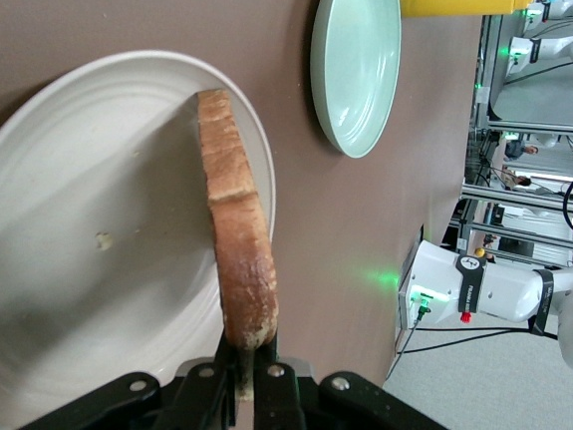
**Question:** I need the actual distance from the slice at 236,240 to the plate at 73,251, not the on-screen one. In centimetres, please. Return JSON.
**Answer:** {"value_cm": 10.5}

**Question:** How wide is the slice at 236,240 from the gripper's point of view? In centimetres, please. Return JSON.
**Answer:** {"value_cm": 1.6}

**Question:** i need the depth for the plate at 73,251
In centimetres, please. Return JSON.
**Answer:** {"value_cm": 18.1}

